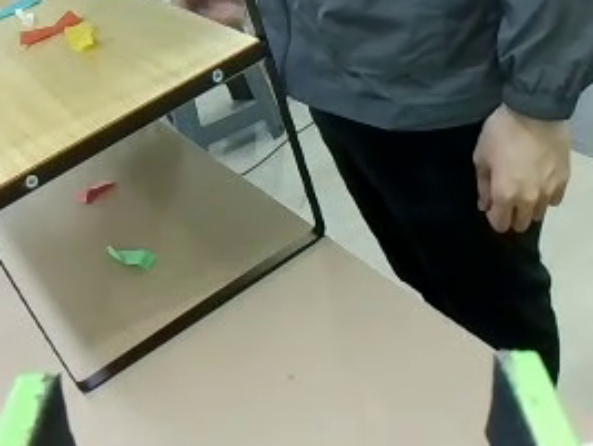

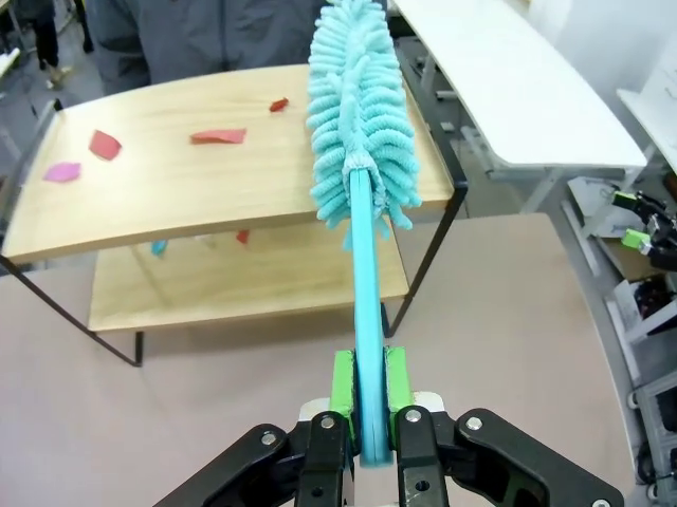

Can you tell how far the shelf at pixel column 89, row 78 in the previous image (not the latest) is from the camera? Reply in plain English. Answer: It's about 50.7 centimetres away.
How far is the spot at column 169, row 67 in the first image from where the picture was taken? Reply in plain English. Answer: Roughly 48.5 centimetres from the viewpoint.
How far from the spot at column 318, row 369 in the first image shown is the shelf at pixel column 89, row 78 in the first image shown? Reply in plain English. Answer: Best guess: 23.8 centimetres.
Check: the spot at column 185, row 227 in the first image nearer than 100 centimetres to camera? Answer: yes
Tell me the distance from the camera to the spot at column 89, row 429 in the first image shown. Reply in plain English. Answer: Maybe 48.8 centimetres.
